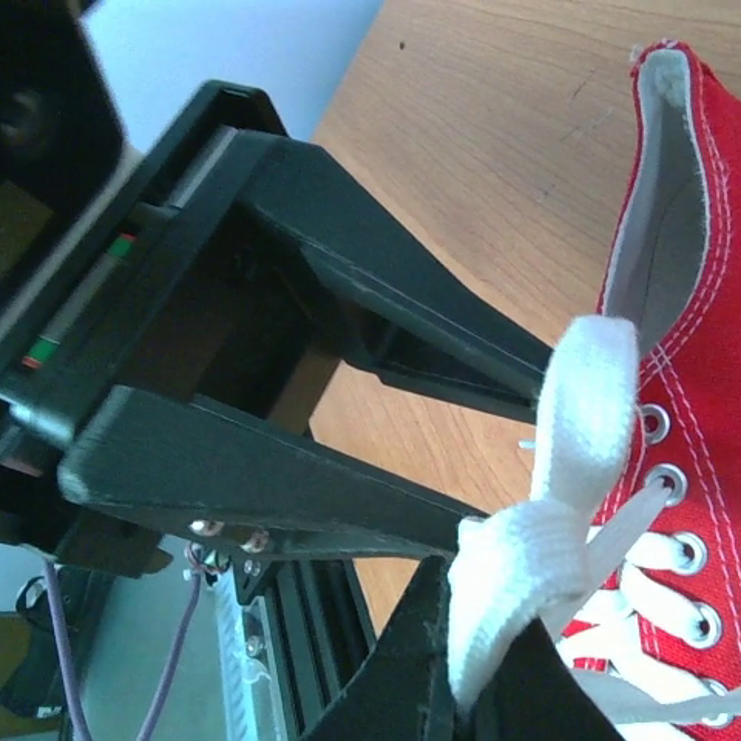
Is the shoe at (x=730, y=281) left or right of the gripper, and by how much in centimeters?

6.4 cm to the right

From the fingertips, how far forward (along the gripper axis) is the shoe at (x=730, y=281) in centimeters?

Approx. 7.1 cm

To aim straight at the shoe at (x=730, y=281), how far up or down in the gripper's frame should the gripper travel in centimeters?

2.8 cm up

